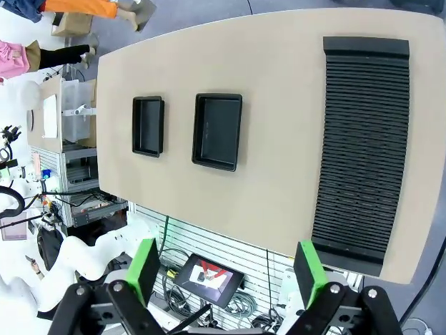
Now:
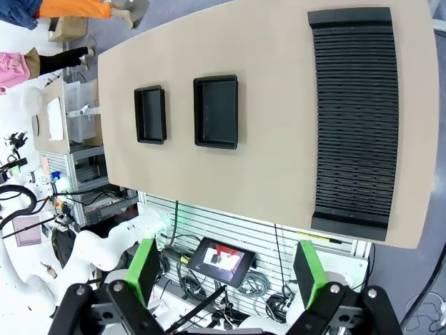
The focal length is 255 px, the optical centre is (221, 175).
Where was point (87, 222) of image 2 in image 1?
[74, 223]
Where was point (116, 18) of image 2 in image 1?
[120, 19]
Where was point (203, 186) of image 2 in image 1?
[196, 205]
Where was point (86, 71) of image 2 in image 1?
[85, 70]
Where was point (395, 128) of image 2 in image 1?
[400, 165]
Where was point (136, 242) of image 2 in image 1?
[123, 252]
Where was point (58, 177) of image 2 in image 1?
[48, 176]
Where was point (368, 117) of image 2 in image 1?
[374, 152]
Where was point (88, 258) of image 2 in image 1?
[73, 265]
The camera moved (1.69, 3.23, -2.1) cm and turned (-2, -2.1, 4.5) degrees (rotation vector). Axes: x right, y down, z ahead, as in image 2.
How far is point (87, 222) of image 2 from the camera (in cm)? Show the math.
In image 1: (74, 223)
Lens distortion: too large to triangulate
Estimated depth ~ 195.5 cm
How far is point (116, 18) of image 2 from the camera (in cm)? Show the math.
In image 1: (120, 19)
Lens distortion: too large to triangulate
Estimated depth ~ 212.6 cm
